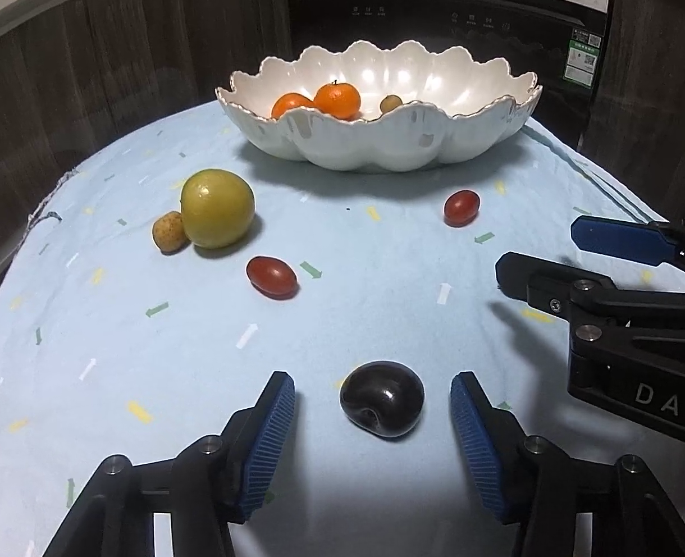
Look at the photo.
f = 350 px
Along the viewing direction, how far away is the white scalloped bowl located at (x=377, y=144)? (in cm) 19.3
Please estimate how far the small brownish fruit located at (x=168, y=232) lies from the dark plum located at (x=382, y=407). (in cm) 16.7
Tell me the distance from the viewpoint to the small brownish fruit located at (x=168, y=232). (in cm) 19.5
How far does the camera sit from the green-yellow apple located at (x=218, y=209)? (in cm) 17.8
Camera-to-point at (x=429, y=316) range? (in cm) 15.4
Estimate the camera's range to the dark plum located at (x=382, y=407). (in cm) 10.6
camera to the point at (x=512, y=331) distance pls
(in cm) 14.2
